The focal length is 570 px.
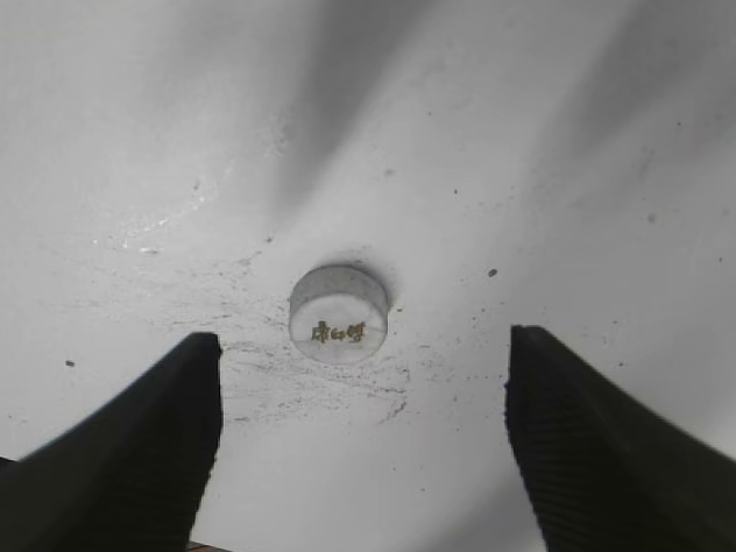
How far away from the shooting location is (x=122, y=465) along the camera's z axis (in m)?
0.08

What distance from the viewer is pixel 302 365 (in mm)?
192

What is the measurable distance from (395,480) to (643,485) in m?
0.18

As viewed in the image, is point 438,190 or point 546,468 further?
point 438,190

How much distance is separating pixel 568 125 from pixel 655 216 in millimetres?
38

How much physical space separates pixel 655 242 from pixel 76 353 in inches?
7.09

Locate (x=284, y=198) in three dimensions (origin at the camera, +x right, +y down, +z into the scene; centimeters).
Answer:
(-2.2, -2.1, 15.1)

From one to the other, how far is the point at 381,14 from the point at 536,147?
4.9 centimetres

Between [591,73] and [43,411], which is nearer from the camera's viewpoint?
[591,73]

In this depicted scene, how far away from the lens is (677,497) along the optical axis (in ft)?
0.21

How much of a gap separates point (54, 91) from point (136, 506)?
10.0 centimetres

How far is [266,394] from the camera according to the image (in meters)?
0.20

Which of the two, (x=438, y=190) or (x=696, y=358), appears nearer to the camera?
(x=438, y=190)

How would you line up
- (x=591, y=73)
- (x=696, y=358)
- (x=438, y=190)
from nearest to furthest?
(x=591, y=73) → (x=438, y=190) → (x=696, y=358)

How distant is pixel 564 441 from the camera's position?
93 mm

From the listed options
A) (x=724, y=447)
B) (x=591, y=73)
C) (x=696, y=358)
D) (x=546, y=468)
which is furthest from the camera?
(x=724, y=447)

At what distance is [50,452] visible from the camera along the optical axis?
78 millimetres

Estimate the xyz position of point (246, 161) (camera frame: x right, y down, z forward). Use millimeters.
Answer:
(-31, -29, 144)

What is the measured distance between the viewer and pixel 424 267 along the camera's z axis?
0.17 metres

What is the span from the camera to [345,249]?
161mm

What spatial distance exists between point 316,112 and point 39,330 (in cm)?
11.7

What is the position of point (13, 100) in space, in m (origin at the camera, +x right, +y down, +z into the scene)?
(-0.084, -0.041, 0.135)

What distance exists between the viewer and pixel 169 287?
171 mm
